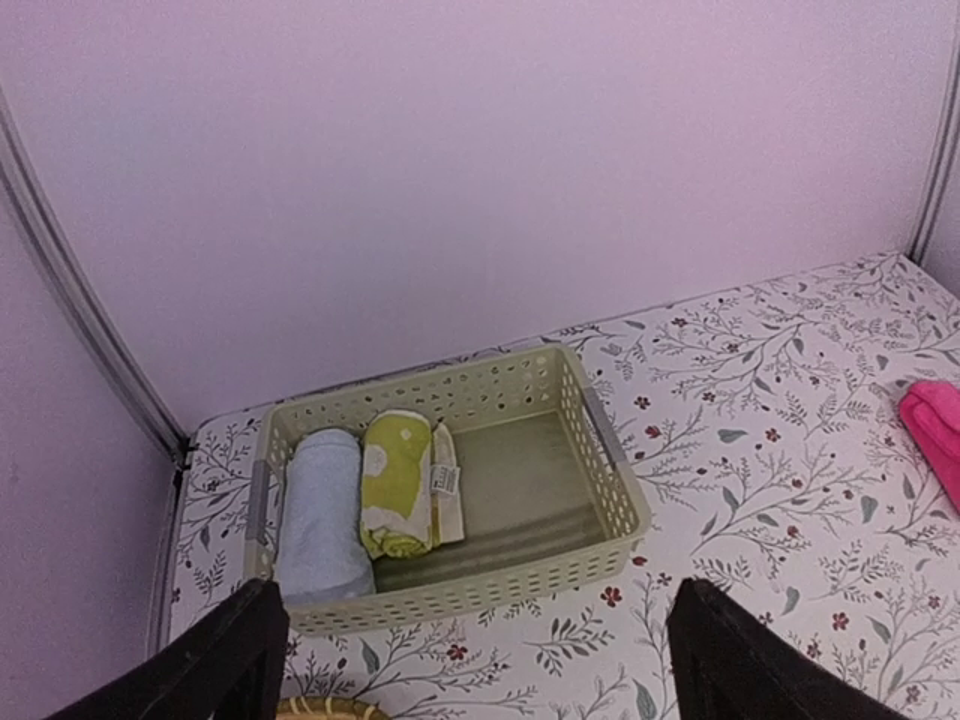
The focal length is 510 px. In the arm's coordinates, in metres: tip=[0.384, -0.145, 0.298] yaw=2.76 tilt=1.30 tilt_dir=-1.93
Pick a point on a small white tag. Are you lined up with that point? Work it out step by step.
Small white tag: at (444, 476)
Where the gripper would land if lowered straight down: below the image
Gap right in the image ≈ -0.056 m
Gap up in the image ≈ 0.234 m
Image right, in the arm's axes = (cos(yaw), sin(yaw)) = (cos(2.76), sin(2.76)) = (-0.928, 0.372)
Image up, in the arm's axes = (-sin(yaw), cos(yaw)) = (-0.372, -0.928)
Move = gap right · image right + gap up · image up = -0.056 · (-0.928, 0.372) + 0.234 · (-0.372, -0.928) = (-0.035, -0.238) m
Target = tip + move = (0.384, -0.145) + (-0.035, -0.238) = (0.349, -0.383) m
Distance to move = √((-0.035)² + (-0.238)²) = 0.241 m
Lined up (within 0.02 m)? 0.241 ≥ 0.02, so no
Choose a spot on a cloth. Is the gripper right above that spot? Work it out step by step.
Cloth: at (324, 566)
Where the gripper would land if lowered straight down: below the image
Gap right in the image ≈ -0.137 m
Gap up in the image ≈ 0.123 m
Image right, in the arm's axes = (cos(yaw), sin(yaw)) = (cos(2.76), sin(2.76)) = (-0.928, 0.372)
Image up, in the arm's axes = (-sin(yaw), cos(yaw)) = (-0.372, -0.928)
Move = gap right · image right + gap up · image up = -0.137 · (-0.928, 0.372) + 0.123 · (-0.372, -0.928) = (0.081, -0.165) m
Target = tip + move = (0.384, -0.145) + (0.081, -0.165) = (0.465, -0.310) m
Distance to move = √(0.081² + (-0.165)²) = 0.184 m
Lined up (within 0.02 m)? 0.184 ≥ 0.02, so no
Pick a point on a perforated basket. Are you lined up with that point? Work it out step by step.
Perforated basket: at (555, 506)
Where the gripper would land if lowered straight down: below the image
Gap right in the image ≈ 0.042 m
Gap up in the image ≈ 0.202 m
Image right, in the arm's axes = (cos(yaw), sin(yaw)) = (cos(2.76), sin(2.76)) = (-0.928, 0.372)
Image up, in the arm's axes = (-sin(yaw), cos(yaw)) = (-0.372, -0.928)
Move = gap right · image right + gap up · image up = 0.042 · (-0.928, 0.372) + 0.202 · (-0.372, -0.928) = (-0.114, -0.172) m
Target = tip + move = (0.384, -0.145) + (-0.114, -0.172) = (0.270, -0.317) m
Distance to move = √((-0.114)² + (-0.172)²) = 0.206 m
Lined up (within 0.02 m)? 0.206 ≥ 0.02, so no
